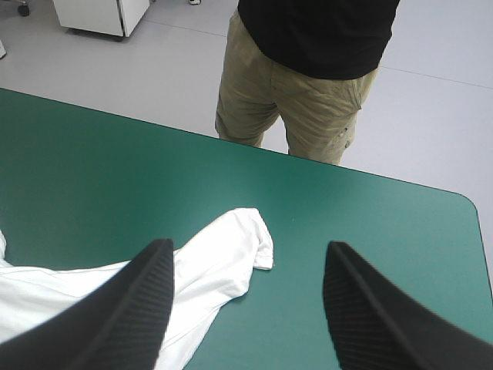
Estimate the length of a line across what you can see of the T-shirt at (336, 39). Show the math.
Physical span ≈ 24.8 cm
Endpoints: (253, 39), (388, 39)
Apparent span = 388 - 253 = 135 px
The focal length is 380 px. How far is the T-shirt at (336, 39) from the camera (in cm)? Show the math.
Depth = focal length · physical span / apparent span = 380 · 24.8 / 135 = 69.8 cm
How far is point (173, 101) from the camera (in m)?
2.011
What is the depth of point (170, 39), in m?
2.400
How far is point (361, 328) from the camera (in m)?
0.090
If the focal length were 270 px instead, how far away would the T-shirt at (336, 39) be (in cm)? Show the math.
Depth = focal length · physical span / apparent span = 270 · 24.8 / 135 = 49.6 cm
